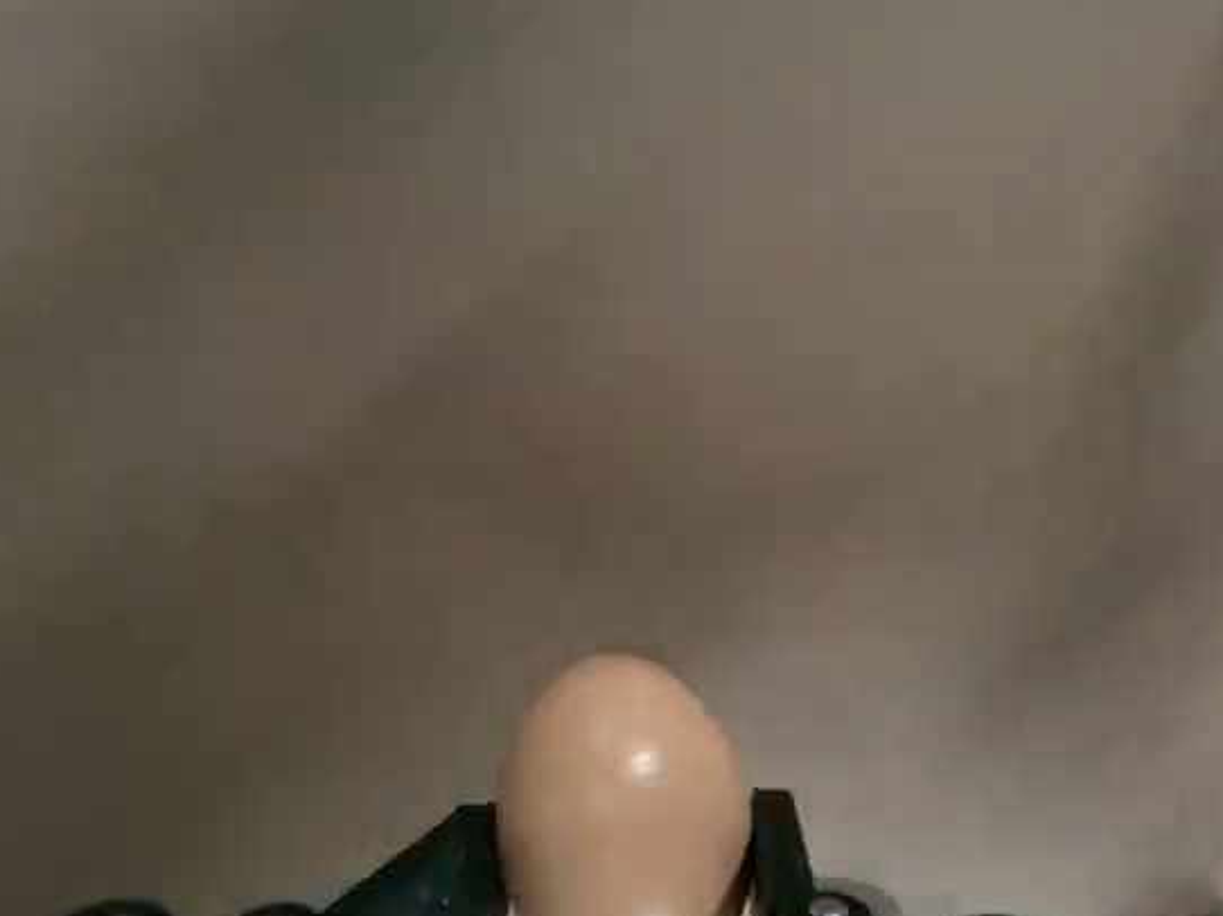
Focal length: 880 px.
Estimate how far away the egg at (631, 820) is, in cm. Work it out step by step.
Real span: about 4.0 cm
Opposite edges: (500, 830), (748, 813)
Apparent span = sqrt((748 - 500)^2 + (830 - 813)^2) = 249 px
Distance = focal length * real span / apparent span = 880 * 4.0 / 249 = 14.1 cm
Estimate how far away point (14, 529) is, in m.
0.224
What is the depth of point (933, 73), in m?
0.269
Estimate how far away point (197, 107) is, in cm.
21.7
